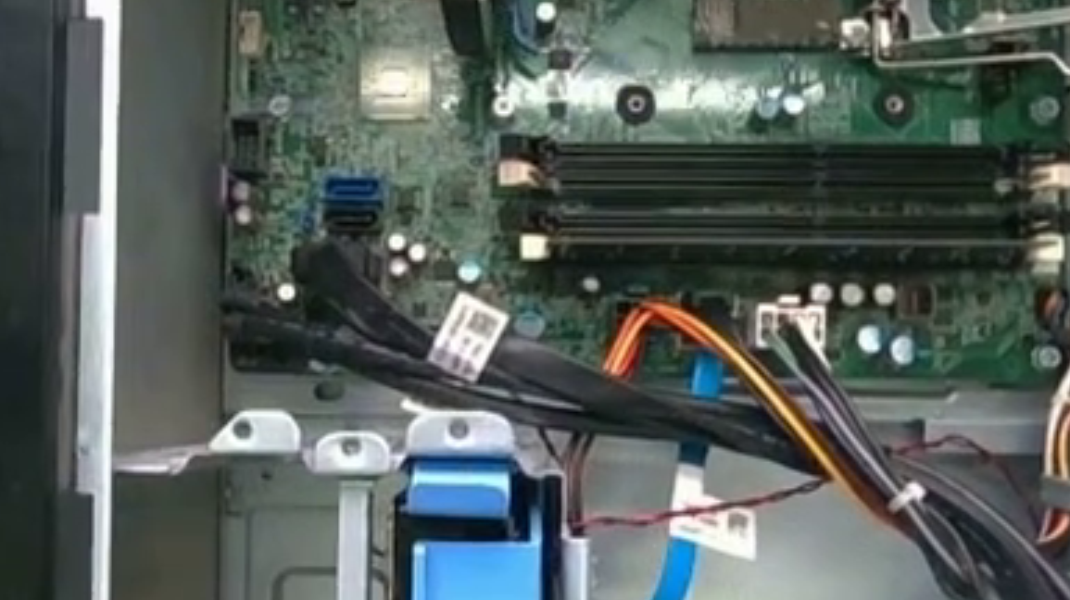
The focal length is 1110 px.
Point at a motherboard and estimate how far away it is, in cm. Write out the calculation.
Pixel: (696, 6)
Edge pixels: (238, 22), (1060, 43)
Size in the image = sqrt((1060 - 238)^2 + (43 - 22)^2) = 822 px
Real size: about 23.8 cm
Depth = focal length * real size / size in the image = 1110 * 23.8 / 822 = 32.1 cm
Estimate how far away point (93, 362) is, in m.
0.178
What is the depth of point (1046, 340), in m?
0.320
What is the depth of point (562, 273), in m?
0.323
